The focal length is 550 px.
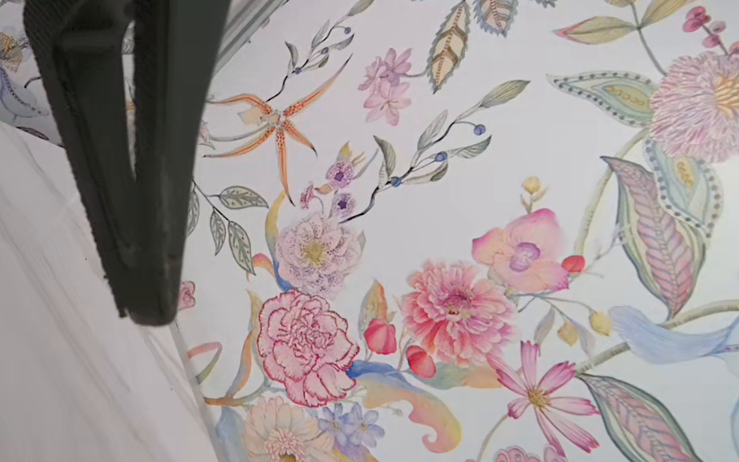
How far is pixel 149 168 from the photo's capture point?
0.086 meters

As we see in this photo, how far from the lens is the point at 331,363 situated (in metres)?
0.719

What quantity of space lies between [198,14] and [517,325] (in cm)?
61.6

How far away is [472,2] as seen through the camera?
755 mm

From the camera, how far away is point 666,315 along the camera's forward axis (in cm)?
62.2

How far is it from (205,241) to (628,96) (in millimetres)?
535

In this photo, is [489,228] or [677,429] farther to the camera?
[489,228]

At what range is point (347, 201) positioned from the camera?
2.488 feet

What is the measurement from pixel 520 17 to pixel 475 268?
0.899 feet

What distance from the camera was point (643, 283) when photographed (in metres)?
0.634

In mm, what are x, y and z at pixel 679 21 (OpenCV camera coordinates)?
(280, -187, 675)

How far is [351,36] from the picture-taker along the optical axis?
0.804 meters

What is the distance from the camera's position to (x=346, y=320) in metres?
0.724

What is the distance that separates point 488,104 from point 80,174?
65.6 cm

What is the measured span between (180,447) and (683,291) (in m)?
0.534

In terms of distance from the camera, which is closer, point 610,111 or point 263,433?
point 610,111

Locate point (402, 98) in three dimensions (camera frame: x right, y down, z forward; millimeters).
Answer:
(30, -157, 760)

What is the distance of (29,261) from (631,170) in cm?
65.0

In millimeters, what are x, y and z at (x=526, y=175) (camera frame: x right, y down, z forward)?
(156, -54, 692)

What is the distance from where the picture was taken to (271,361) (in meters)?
0.746

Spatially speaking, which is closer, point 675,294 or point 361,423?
point 675,294

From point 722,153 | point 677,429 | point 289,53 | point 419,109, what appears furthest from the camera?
point 289,53

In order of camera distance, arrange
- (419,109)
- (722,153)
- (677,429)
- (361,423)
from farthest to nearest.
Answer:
(419,109) → (361,423) → (722,153) → (677,429)
